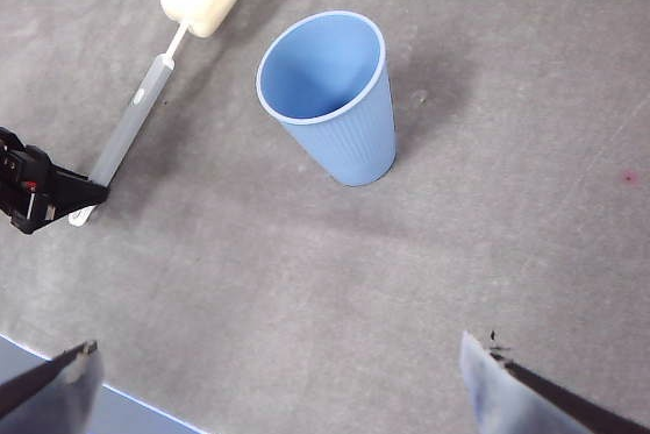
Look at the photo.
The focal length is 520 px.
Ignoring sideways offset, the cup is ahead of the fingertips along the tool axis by 0.301 meters.
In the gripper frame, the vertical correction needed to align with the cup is 0.042 meters up.
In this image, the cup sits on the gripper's right.
